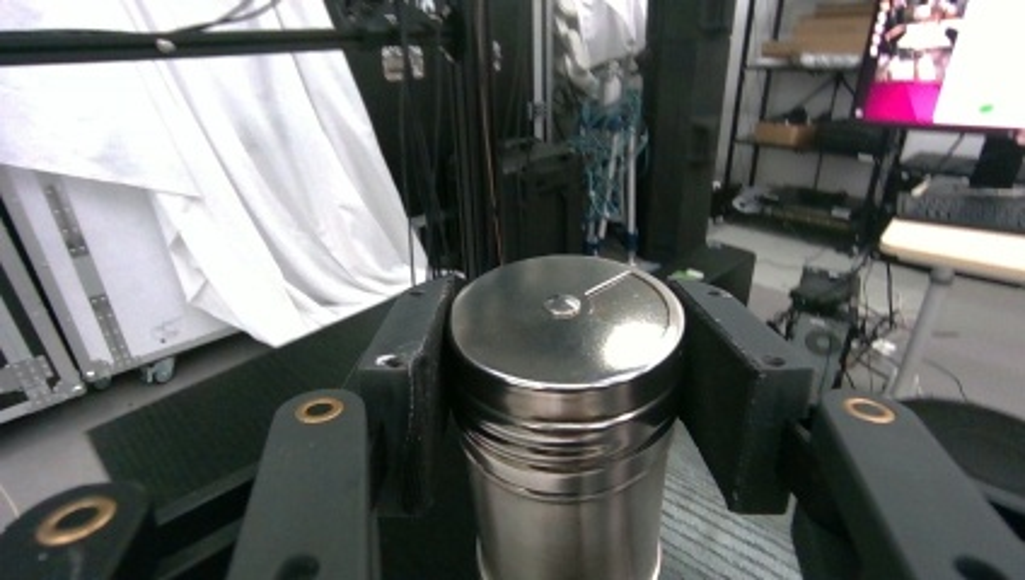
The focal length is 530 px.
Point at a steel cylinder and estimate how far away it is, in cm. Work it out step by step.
Pixel: (566, 322)
Edges: (455, 418), (673, 418)
Apparent size = 673 − 455 = 218 px
True size ≈ 3.2 cm
Distance = focal length × true size ÷ apparent size = 530 × 3.2 ÷ 218 = 7.8 cm
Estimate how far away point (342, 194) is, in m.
1.777
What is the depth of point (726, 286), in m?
1.621
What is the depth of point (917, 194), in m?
1.189
